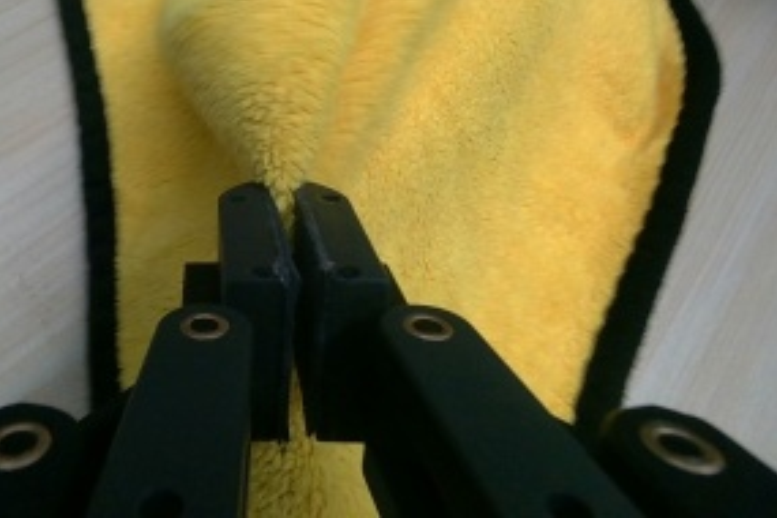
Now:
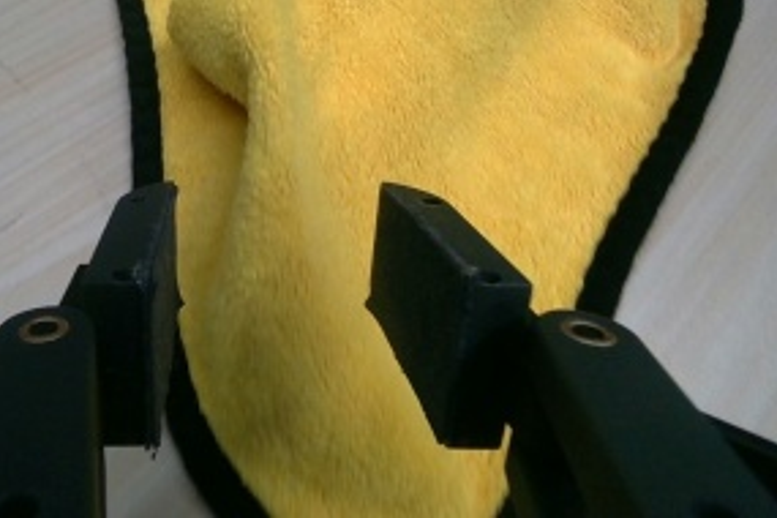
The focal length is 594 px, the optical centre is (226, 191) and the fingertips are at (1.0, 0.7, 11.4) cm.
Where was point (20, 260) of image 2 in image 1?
out of view
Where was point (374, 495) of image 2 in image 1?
out of view
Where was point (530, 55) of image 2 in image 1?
[521, 133]
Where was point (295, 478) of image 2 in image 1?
out of view
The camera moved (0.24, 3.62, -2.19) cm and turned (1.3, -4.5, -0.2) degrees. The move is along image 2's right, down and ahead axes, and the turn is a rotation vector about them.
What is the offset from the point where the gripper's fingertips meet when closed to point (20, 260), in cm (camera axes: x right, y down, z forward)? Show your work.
Match in image 1: out of view, so can't triangulate
Depth ≈ 16.3 cm
Right of the camera = (x − centre x) × depth ÷ focal length = (20 − 226) × 16.3 ÷ 594 = -5.7 cm
Down from the camera = (y − centre y) × depth ÷ focal length = (260 − 191) × 16.3 ÷ 594 = 1.9 cm
From the fingertips = (right, down, depth) − fingertips = (-5.7, 1.9, 16.3) − (1.0, 0.7, 11.4) = (-6.7, 1.2, 4.9) cm
Between the fingers? no
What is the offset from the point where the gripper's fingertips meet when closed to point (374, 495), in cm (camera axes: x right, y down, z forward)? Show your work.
Match in image 1: out of view, so can't triangulate
Depth ≈ 9.7 cm
Right of the camera = (x − centre x) × depth ÷ focal length = (374 − 226) × 9.7 ÷ 594 = 2.4 cm
Down from the camera = (y − centre y) × depth ÷ focal length = (495 − 191) × 9.7 ÷ 594 = 5.0 cm
From the fingertips = (right, down, depth) − fingertips = (2.4, 5.0, 9.7) − (1.0, 0.7, 11.4) = (1.4, 4.3, -1.7) cm
Between the fingers? no
